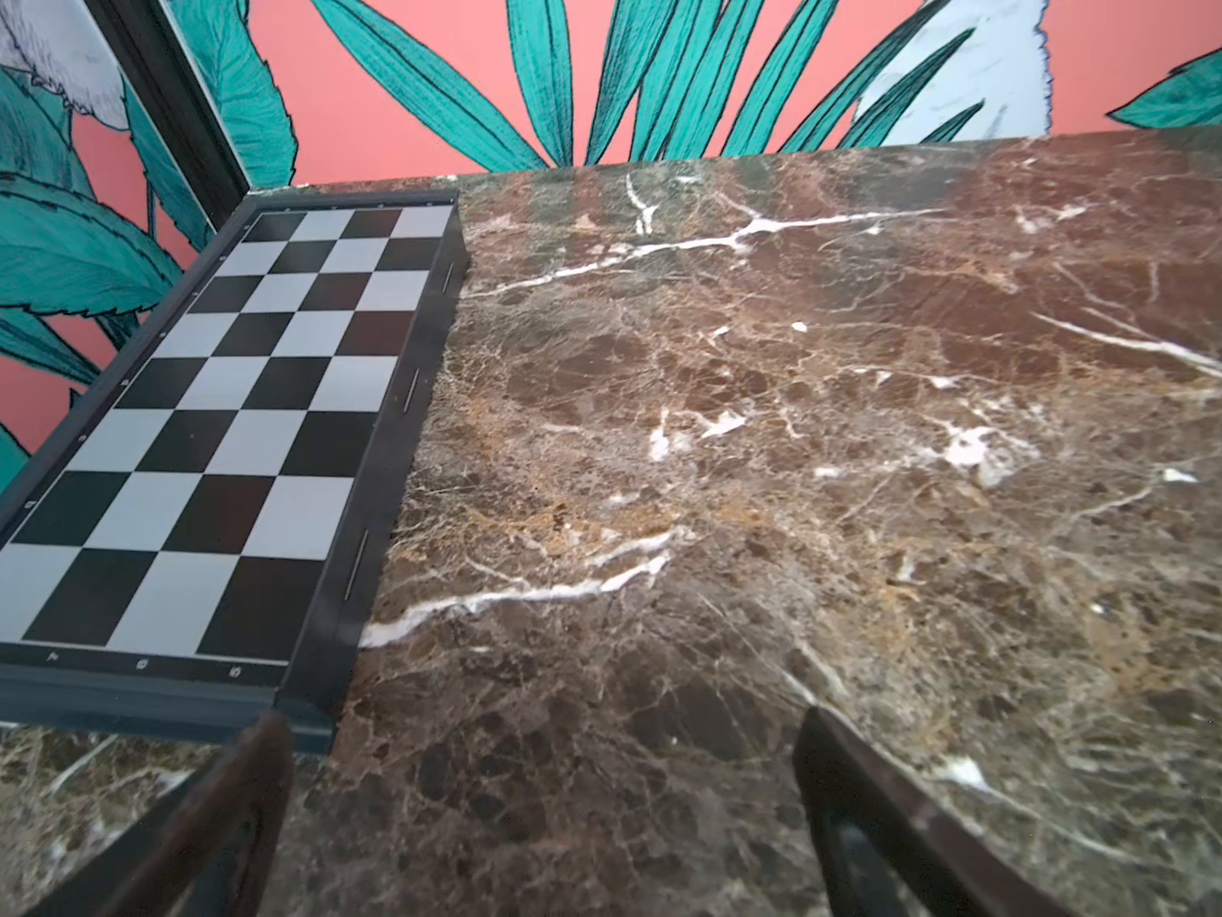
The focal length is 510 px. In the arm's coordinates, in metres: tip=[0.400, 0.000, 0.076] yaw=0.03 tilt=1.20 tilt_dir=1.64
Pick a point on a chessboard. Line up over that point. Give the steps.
Chessboard: pixel (200, 444)
Spot straight below the gripper: (559, 801)
Offset right in the image ≈ -0.123 m
Offset up in the image ≈ 0.097 m
Image right, in the arm's axes = (cos(yaw), sin(yaw)) = (cos(0.03), sin(0.03)) = (1.000, 0.030)
Image up, in the arm's axes = (-sin(yaw), cos(yaw)) = (-0.030, 1.000)
Move = offset right × image right + offset up × image up = -0.123 × (1.000, 0.030) + 0.097 × (-0.030, 1.000) = (-0.126, 0.093) m
New position = tip + move = (0.400, 0.000) + (-0.126, 0.093) = (0.274, 0.093) m
Length of the move = √((-0.126)² + 0.093²) = 0.157 m
Already lined up (within 0.02 m)? 0.157 ≥ 0.02, so no
